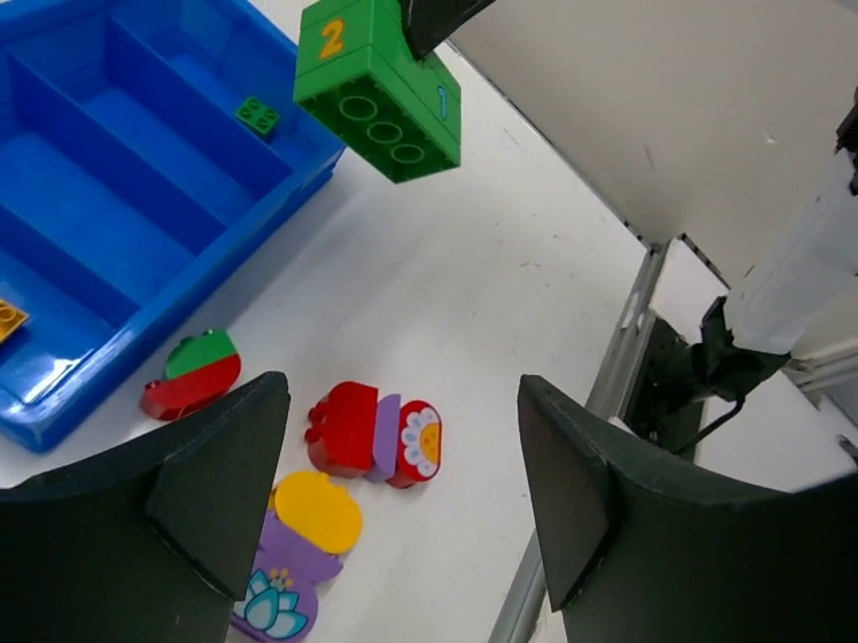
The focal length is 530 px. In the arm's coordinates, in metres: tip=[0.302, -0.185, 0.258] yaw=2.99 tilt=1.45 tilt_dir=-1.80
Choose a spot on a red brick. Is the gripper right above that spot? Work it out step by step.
Red brick: pixel (351, 426)
Where the gripper would land: (218, 525)
Gap right in the image ≈ 0.073 m
Gap up in the image ≈ 0.070 m
Image right, in the arm's axes = (cos(yaw), sin(yaw)) = (cos(2.99), sin(2.99)) = (-0.989, 0.151)
Image up, in the arm's axes = (-sin(yaw), cos(yaw)) = (-0.151, -0.989)
Move = gap right × image right + gap up × image up = 0.073 × (-0.989, 0.151) + 0.070 × (-0.151, -0.989) = (-0.083, -0.058) m
New position = tip + move = (0.302, -0.185) + (-0.083, -0.058) = (0.219, -0.243) m
Length of the move = √((-0.083)² + (-0.058)²) = 0.101 m
Lined up (within 0.02 m)? 0.101 ≥ 0.02, so no
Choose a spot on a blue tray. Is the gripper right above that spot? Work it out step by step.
Blue tray: pixel (95, 228)
Where the gripper would land: (218, 525)
Gap right in the image ≈ -0.123 m
Gap up in the image ≈ 0.185 m
Image right, in the arm's axes = (cos(yaw), sin(yaw)) = (cos(2.99), sin(2.99)) = (-0.989, 0.151)
Image up, in the arm's axes = (-sin(yaw), cos(yaw)) = (-0.151, -0.989)
Move = gap right × image right + gap up × image up = -0.123 × (-0.989, 0.151) + 0.185 × (-0.151, -0.989) = (0.094, -0.202) m
New position = tip + move = (0.302, -0.185) + (0.094, -0.202) = (0.396, -0.387) m
Length of the move = √(0.094² + (-0.202)²) = 0.223 m
Lined up (within 0.02 m)? 0.223 ≥ 0.02, so no
